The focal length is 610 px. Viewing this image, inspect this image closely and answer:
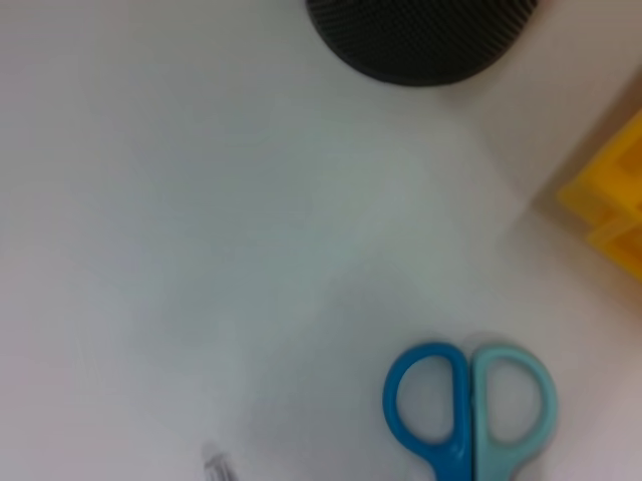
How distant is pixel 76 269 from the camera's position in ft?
0.647

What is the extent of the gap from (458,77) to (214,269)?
10.1 cm

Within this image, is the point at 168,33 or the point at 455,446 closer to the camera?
the point at 455,446

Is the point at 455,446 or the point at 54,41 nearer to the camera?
the point at 455,446

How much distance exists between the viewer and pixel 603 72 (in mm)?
202

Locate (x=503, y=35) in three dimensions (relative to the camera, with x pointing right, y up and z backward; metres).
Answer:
(0.052, 0.062, -0.183)

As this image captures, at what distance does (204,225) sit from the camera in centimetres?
19.8

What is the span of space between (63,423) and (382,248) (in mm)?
113

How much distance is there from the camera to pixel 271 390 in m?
0.190

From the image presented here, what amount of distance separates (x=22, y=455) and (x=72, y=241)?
68 millimetres

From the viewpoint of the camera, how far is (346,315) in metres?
0.193

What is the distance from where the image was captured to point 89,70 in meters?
0.207

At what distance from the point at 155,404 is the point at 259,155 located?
86mm

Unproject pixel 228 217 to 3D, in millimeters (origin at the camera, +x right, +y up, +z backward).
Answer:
(-33, 8, -198)

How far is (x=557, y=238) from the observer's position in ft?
0.638

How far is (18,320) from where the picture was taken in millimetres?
195

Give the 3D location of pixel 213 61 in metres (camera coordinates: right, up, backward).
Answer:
(-0.039, 0.061, -0.206)

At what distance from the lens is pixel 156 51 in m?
0.207

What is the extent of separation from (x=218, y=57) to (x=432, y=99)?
7.4cm

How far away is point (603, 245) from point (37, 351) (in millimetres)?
171
